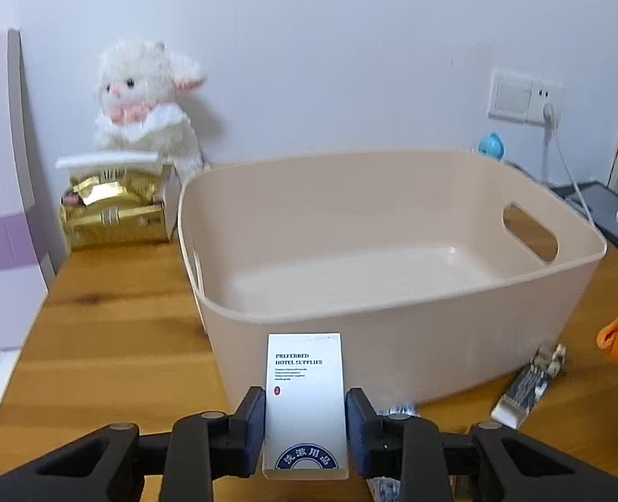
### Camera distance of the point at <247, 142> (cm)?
Close to 67.1 cm.

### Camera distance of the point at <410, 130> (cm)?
Close to 70.1 cm.

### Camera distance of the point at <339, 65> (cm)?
Close to 62.5 cm.

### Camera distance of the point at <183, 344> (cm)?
Close to 33.4 cm.

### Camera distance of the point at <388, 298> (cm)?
Close to 38.6 cm.

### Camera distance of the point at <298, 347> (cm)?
Close to 15.7 cm.

